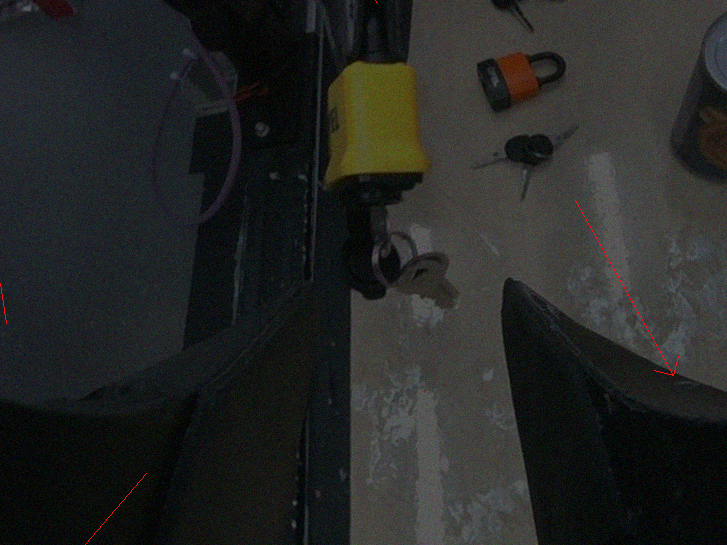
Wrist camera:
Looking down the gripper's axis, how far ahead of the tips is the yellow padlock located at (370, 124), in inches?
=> 1.5 inches.
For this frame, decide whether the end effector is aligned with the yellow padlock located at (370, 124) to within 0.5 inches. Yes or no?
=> No.
